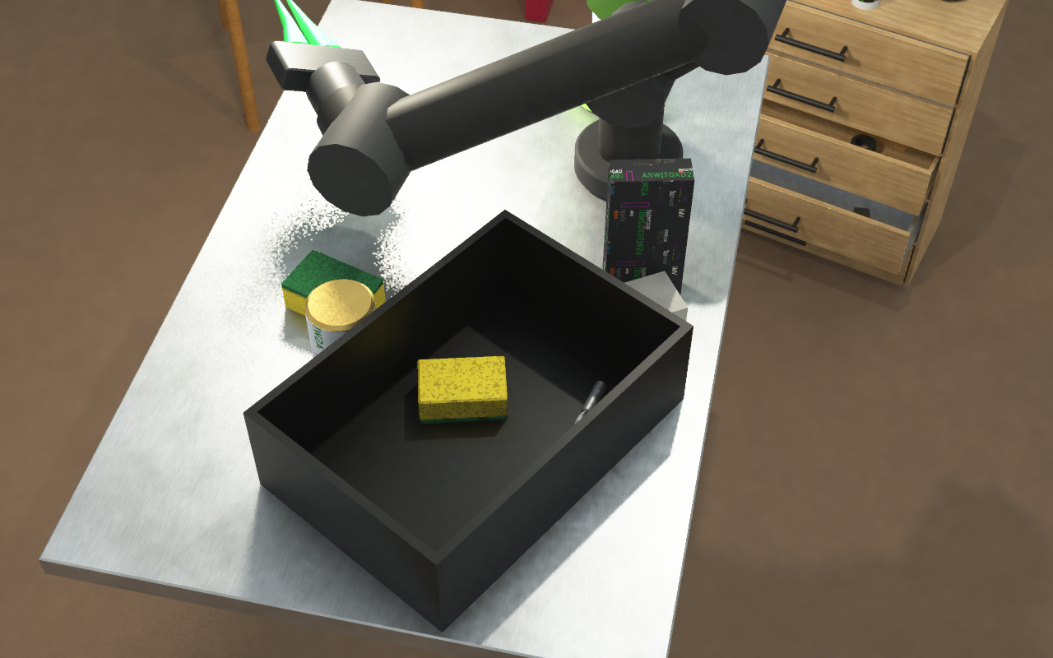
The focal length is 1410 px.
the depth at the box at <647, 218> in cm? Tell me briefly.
Close to 152 cm.
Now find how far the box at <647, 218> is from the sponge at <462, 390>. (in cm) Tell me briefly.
Close to 27 cm.
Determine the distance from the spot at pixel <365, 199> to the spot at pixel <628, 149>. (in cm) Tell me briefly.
Roughly 34 cm in a straight line.
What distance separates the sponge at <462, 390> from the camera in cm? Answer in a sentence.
The sponge at <462, 390> sits about 149 cm away.
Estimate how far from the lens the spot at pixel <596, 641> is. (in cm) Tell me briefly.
Roughly 134 cm from the viewpoint.
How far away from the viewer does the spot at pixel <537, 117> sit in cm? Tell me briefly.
Depth: 155 cm.
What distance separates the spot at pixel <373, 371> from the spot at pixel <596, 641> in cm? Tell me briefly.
Around 38 cm.
